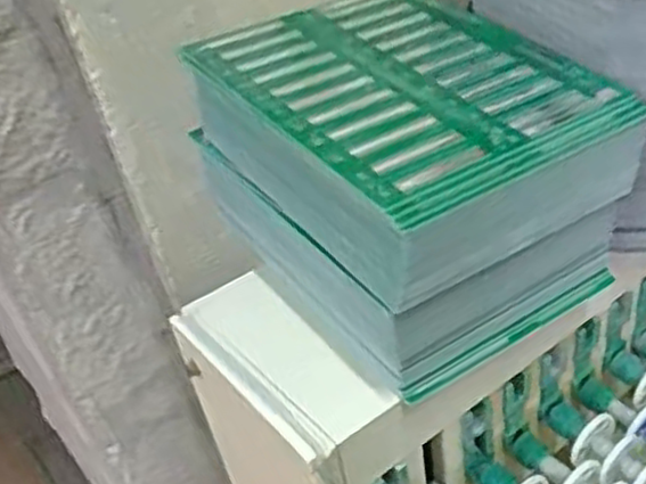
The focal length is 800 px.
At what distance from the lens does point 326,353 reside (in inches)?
18.47

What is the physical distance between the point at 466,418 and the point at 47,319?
0.447 m

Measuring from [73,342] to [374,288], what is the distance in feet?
1.669

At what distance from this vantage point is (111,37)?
0.691 m

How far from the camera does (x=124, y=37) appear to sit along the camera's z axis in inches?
27.33

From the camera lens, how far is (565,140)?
1.250 feet

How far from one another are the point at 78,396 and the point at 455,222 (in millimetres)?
593

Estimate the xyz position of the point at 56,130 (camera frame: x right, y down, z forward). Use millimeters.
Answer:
(-210, -87, 723)

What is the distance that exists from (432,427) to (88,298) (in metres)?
0.446

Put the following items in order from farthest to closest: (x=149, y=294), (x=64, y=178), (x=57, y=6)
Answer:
(x=149, y=294), (x=64, y=178), (x=57, y=6)

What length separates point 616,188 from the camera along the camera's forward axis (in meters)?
0.413

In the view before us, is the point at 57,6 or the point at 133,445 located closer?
the point at 57,6

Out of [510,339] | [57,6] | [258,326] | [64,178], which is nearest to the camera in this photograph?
[510,339]

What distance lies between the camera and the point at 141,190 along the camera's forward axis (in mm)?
764

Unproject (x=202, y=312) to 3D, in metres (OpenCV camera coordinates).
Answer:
(-0.072, 0.045, 0.518)

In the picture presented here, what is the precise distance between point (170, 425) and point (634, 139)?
67.3 cm

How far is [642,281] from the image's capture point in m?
0.546

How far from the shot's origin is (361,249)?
0.381 m

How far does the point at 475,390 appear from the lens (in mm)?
469

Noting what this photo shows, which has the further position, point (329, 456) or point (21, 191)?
point (21, 191)

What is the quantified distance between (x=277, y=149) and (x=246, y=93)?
1.82 inches

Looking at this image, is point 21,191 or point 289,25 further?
point 21,191

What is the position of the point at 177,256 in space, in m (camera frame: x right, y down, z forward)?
(-0.136, 0.017, 0.824)
